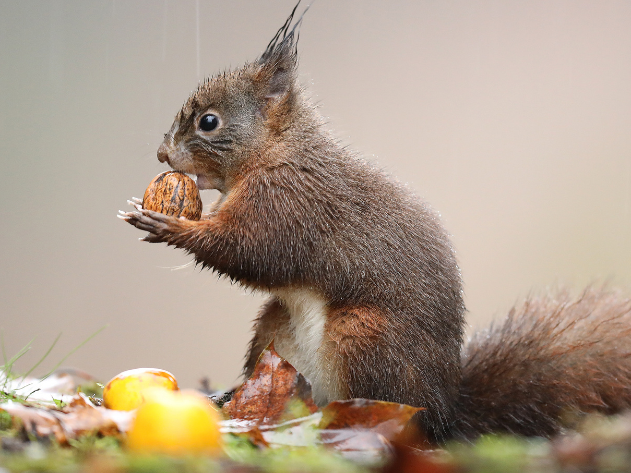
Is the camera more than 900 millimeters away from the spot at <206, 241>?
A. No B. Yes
A

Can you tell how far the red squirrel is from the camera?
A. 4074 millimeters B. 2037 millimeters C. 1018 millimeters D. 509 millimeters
D

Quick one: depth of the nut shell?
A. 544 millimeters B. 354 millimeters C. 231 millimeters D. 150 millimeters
A

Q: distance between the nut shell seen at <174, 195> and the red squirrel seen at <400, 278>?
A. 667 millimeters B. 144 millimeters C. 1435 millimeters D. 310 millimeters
B

